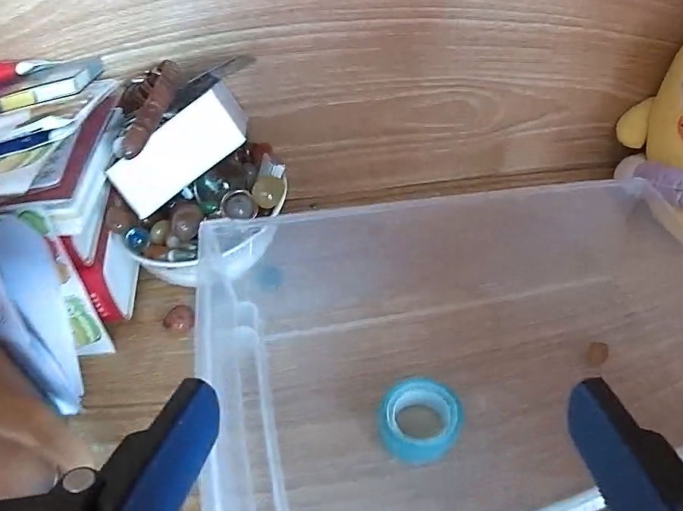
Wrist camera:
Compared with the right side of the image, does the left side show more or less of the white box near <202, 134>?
more

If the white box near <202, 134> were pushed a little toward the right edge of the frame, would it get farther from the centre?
no

